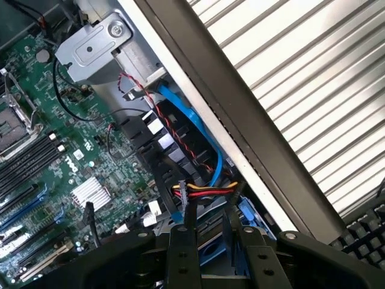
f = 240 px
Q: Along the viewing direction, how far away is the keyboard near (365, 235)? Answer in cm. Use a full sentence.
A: The camera sees the keyboard near (365, 235) at a depth of 33.3 cm.
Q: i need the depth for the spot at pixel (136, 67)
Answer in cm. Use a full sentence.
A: The camera is separated from the spot at pixel (136, 67) by 26.5 cm.
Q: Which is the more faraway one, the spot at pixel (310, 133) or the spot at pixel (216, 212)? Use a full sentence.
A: Comparing the spot at pixel (216, 212) and the spot at pixel (310, 133), the more distant object is the spot at pixel (310, 133).
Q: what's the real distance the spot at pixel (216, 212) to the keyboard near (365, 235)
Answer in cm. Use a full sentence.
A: The estimated distance from the keyboard near (365, 235) to the spot at pixel (216, 212) is 25.8 cm.
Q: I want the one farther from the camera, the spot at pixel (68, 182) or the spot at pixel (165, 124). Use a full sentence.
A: Of the spot at pixel (68, 182) and the spot at pixel (165, 124), the more distant from the viewpoint is the spot at pixel (68, 182).
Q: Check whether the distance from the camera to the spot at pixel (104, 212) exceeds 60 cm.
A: nope
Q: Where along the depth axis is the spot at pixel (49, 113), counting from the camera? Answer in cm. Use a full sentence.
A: Relative to the camera, the spot at pixel (49, 113) sits at a depth of 35.3 cm.
